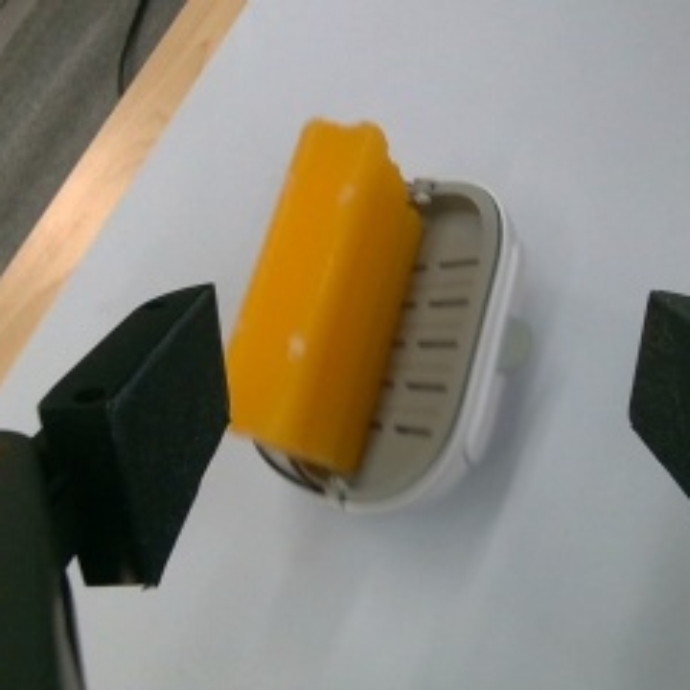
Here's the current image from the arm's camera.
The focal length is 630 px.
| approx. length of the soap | 4.5 inches |
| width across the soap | 2.3 inches |
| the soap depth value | 8.1 inches |
